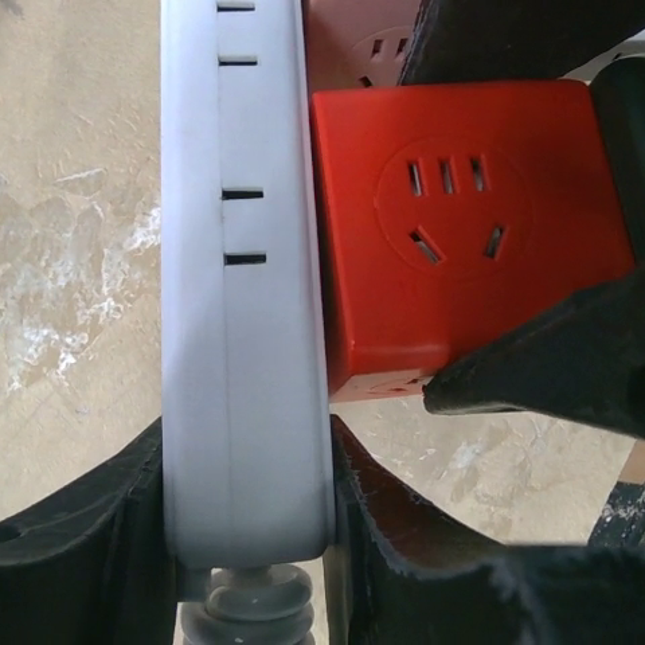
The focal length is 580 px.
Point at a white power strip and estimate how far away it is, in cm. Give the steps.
Position in the image: (249, 507)
Opposite edges: (163, 284), (317, 280)
Apparent size = √((317 - 163)² + (284 - 280)²) = 154 px
Physical size ≈ 2.8 cm
Depth = focal length × physical size / apparent size = 580 × 2.8 / 154 = 10.5 cm
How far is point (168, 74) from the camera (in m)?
0.112
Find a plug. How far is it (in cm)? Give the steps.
Position in the image: (470, 221)
Opposite edges: (324, 246), (623, 228)
Apparent size = √((623 - 324)² + (246 - 228)²) = 300 px
Physical size ≈ 5.9 cm
Depth = focal length × physical size / apparent size = 580 × 5.9 / 300 = 11.4 cm
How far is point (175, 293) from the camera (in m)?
0.103
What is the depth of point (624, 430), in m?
0.060
